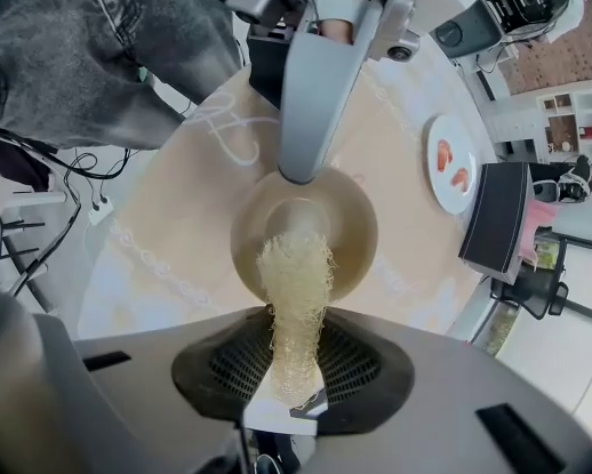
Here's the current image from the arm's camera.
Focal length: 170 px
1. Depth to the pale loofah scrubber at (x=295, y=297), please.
approx. 0.090m
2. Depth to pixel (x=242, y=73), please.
approx. 0.126m
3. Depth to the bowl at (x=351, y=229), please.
approx. 0.160m
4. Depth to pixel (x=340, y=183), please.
approx. 0.139m
